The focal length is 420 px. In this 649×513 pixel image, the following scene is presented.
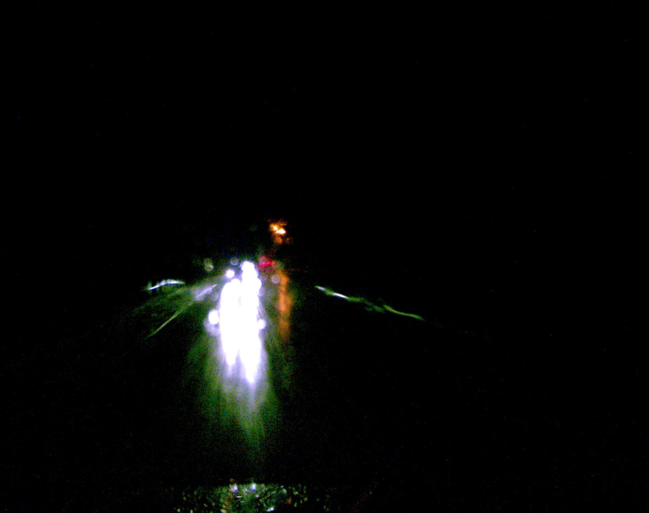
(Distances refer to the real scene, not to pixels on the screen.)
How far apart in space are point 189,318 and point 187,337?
3267 mm

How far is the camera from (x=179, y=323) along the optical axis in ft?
38.1

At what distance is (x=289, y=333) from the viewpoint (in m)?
10.1

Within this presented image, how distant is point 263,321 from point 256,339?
109 inches

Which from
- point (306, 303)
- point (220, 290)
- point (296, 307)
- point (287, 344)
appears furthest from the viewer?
point (220, 290)

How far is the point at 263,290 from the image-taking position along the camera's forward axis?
25.2 meters

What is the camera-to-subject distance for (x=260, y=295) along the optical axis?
2155cm

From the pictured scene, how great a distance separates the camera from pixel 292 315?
527 inches

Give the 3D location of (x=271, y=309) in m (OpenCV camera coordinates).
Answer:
(-1.87, 1.93, 15.06)

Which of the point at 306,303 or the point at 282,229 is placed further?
the point at 282,229

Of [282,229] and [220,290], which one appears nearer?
[220,290]

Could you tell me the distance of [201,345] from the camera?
859 centimetres

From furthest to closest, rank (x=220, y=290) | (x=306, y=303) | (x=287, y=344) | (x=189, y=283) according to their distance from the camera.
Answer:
(x=189, y=283), (x=220, y=290), (x=306, y=303), (x=287, y=344)

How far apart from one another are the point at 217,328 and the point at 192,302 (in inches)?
275

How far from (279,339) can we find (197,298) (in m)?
10.8

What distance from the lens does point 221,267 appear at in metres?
65.2

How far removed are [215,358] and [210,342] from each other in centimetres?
162

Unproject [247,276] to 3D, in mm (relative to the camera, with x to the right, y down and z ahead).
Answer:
(-6788, 1713, 36928)

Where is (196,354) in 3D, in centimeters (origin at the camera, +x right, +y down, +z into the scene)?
(-242, 188, 769)

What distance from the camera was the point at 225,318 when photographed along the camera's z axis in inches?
510

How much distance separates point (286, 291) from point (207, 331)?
14.1m

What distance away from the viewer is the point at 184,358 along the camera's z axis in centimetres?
728

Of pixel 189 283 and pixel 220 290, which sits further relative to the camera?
pixel 189 283
